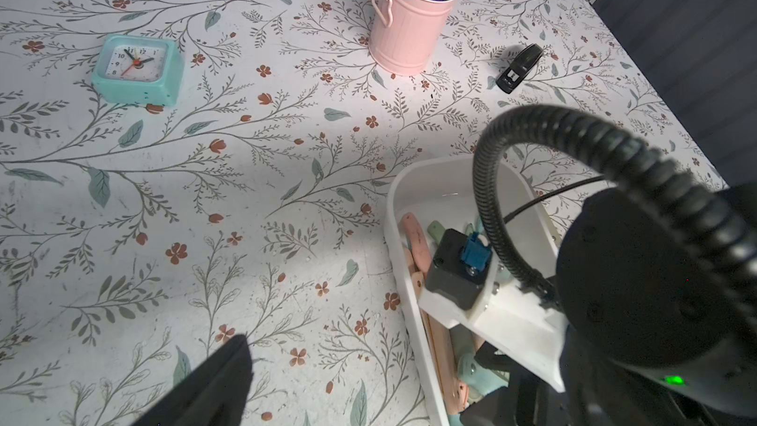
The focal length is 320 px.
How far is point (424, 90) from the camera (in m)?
0.448
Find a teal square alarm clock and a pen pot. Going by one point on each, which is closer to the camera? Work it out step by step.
Teal square alarm clock: pixel (137, 75), depth ~ 31.0 cm
Pen pot: pixel (409, 20), depth ~ 37.6 cm
Depths: 31.0 < 37.6
Closer to the camera: teal square alarm clock
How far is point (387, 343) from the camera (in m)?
0.294
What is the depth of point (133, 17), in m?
0.364
